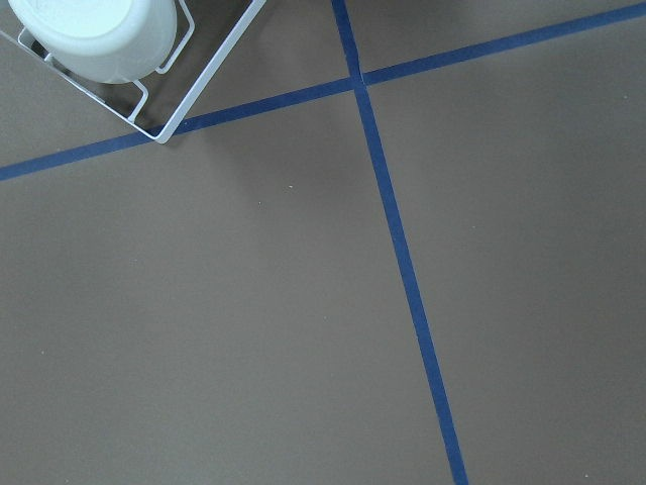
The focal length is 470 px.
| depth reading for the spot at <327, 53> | 35 centimetres |
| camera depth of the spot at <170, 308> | 35 centimetres |
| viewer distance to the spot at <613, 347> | 34 centimetres |
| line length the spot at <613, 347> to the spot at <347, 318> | 19 centimetres |
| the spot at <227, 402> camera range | 34 centimetres |
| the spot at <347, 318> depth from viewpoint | 34 centimetres |
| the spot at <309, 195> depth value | 35 centimetres |
